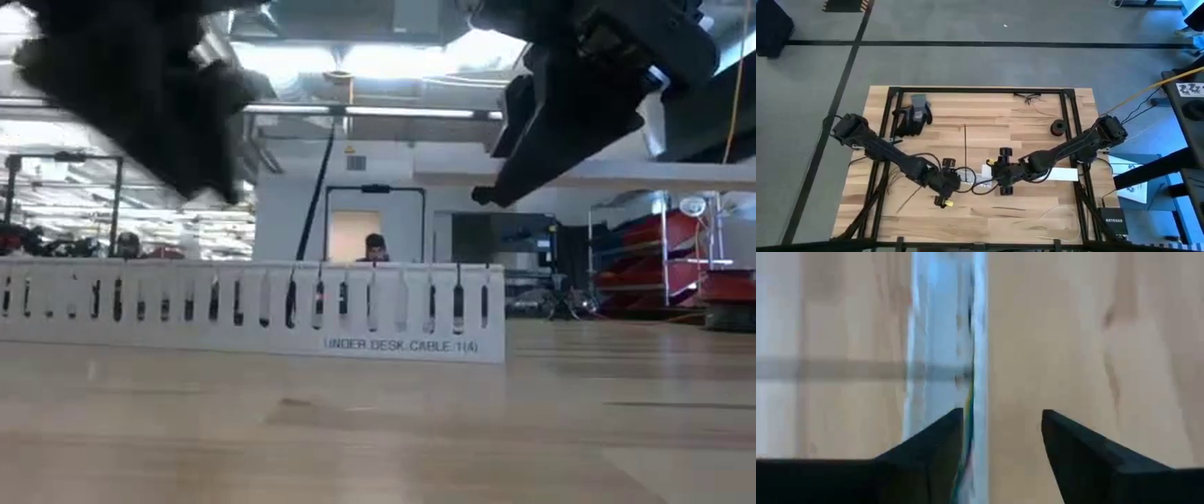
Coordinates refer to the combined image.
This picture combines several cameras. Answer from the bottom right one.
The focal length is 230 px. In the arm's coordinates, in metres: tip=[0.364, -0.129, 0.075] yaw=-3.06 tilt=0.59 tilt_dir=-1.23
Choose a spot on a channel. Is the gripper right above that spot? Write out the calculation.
Channel: pixel (942, 357)
Where the gripper would land: (1010, 423)
Offset right in the image ≈ -0.057 m
Offset up in the image ≈ 0.056 m
Image right, in the arm's axes = (cos(yaw), sin(yaw)) = (cos(-3.06), sin(-3.06)) = (-0.997, -0.082)
Image up, in the arm's axes = (-sin(yaw), cos(yaw)) = (0.082, -0.997)
Move = offset right * image right + offset up * image up = -0.057 * (-0.997, -0.082) + 0.056 * (0.082, -0.997) = (0.061, -0.051) m
Target = tip + move = (0.364, -0.129) + (0.061, -0.051) = (0.425, -0.180) m
Distance to move = sqrt(0.061^2 + (-0.051)^2) = 0.080 m
Lined up (within 0.02 m)? 0.080 >= 0.02, so no
